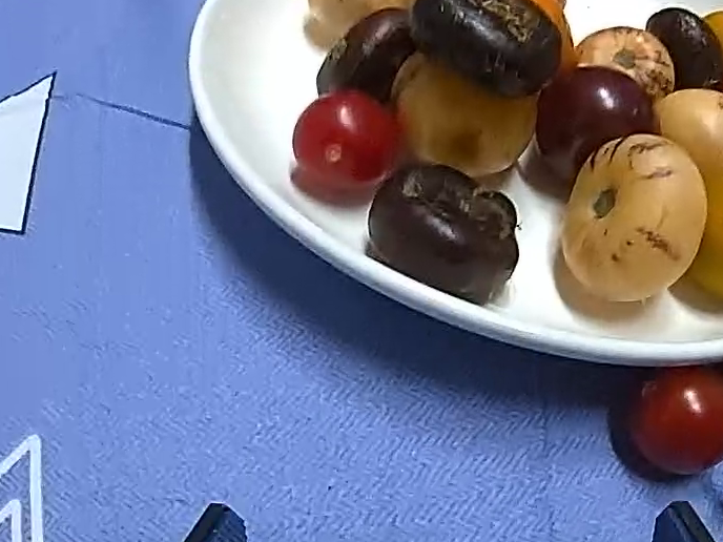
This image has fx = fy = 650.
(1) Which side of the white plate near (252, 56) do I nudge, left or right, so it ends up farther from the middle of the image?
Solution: right
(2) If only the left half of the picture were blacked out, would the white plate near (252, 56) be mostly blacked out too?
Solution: yes
